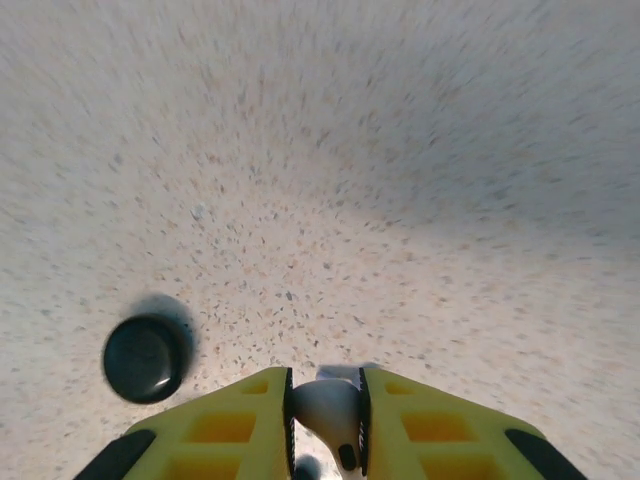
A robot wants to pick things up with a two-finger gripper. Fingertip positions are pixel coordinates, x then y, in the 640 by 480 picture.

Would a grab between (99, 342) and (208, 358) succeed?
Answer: Yes

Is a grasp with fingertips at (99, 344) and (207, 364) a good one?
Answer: Yes

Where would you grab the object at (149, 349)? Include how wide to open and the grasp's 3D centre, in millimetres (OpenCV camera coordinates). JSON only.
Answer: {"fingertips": [[134, 298], [170, 418]], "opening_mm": 71, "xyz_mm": [-96, 64, 222]}

